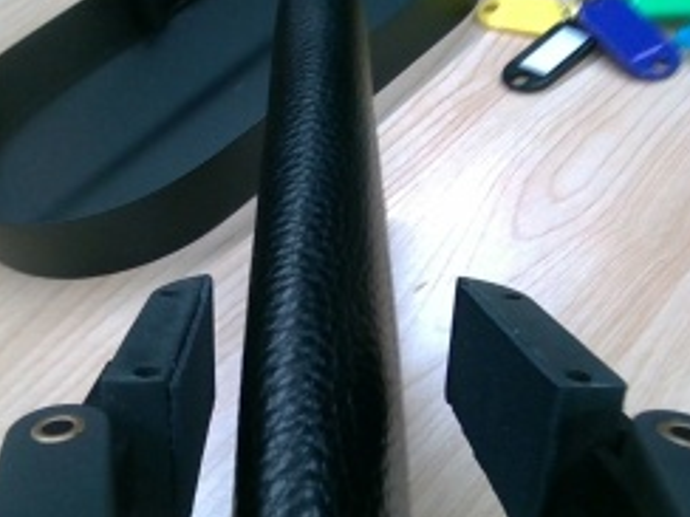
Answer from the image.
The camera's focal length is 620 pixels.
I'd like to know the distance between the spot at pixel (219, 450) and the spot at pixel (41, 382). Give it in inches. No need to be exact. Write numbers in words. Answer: three inches
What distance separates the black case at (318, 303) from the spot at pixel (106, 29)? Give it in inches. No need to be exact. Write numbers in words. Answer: eleven inches
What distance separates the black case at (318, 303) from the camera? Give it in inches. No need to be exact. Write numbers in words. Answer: four inches
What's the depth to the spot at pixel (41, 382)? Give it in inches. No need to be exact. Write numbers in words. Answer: eight inches
